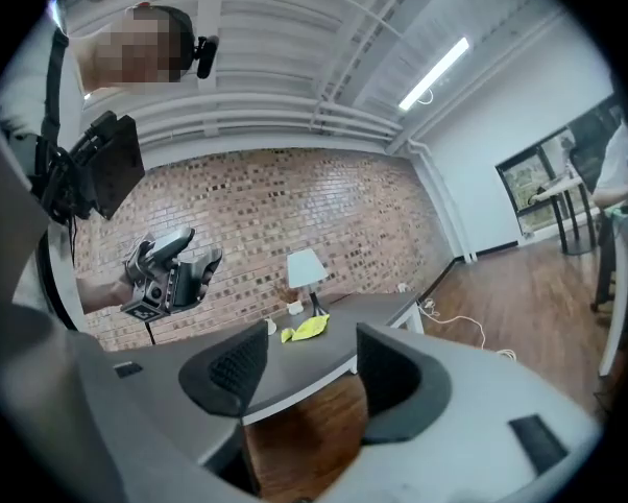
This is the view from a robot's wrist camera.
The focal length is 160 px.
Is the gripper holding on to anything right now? No, its jaws are open with nothing between them.
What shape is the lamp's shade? It's a tapered shade, narrower at the top and wider at the bottom.
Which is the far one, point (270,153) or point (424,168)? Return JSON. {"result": "point (424,168)"}
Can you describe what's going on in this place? This is a wide fisheye view of a room with a brick wall, a wooden floor and exposed white pipes overhead. A grey table holds a lamp and a crumpled yellow-green cloth, with the dark gripper jaws in front. On the left, a person whose face is blurred is wearing equipment, including a device on one hand, and part of another person shows at the right edge.
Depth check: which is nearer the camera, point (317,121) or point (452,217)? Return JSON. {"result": "point (317,121)"}
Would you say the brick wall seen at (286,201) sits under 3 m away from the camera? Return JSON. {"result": true}
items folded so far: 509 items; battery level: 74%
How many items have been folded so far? 509 items
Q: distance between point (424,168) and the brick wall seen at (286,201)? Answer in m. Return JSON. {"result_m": 2.95}
